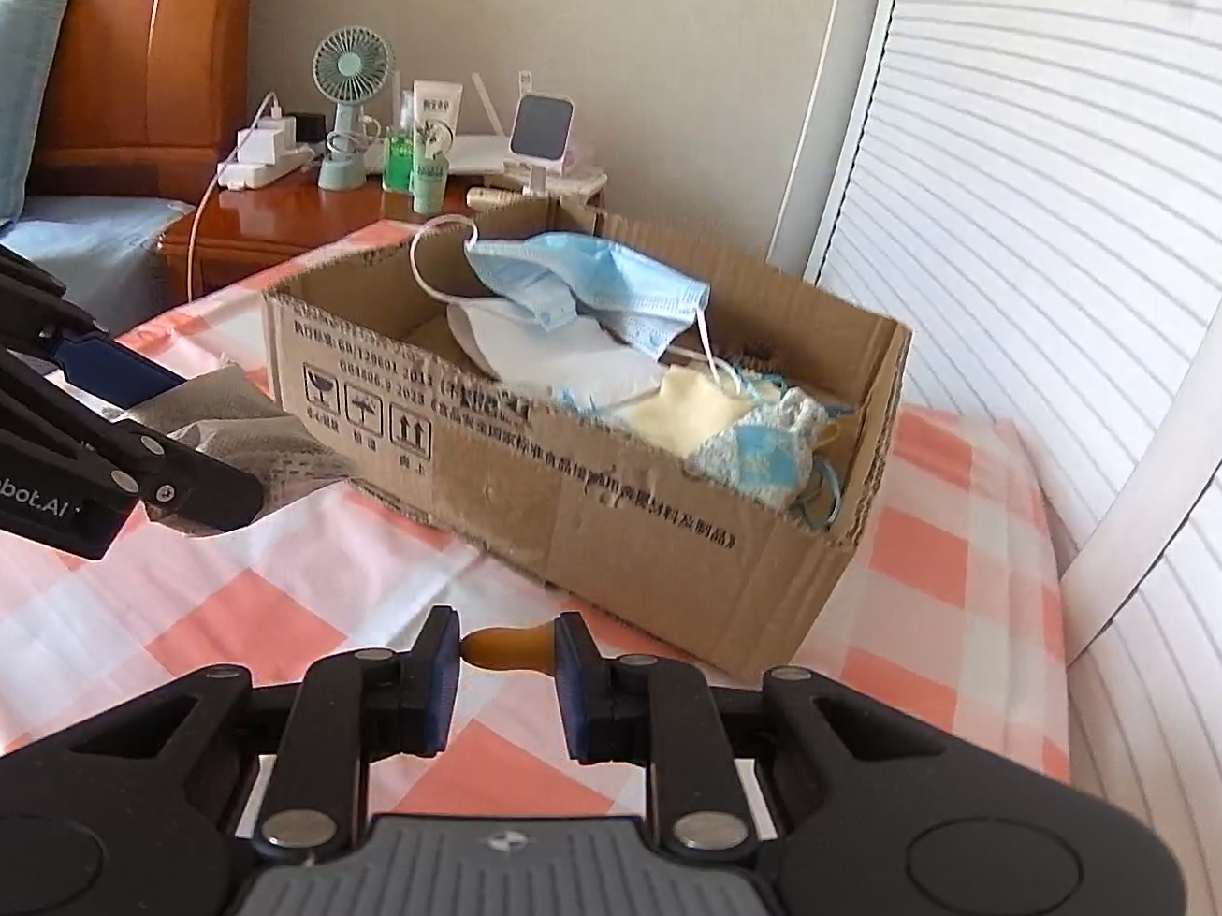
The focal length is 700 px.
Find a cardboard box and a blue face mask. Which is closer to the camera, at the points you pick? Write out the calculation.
Cardboard box: pixel (574, 501), depth ≈ 23.7 cm
Blue face mask: pixel (642, 298), depth ≈ 38.9 cm
Depths: 23.7 < 38.9
Answer: cardboard box
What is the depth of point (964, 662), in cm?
25.3
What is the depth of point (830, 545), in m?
0.19
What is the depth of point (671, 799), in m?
0.07
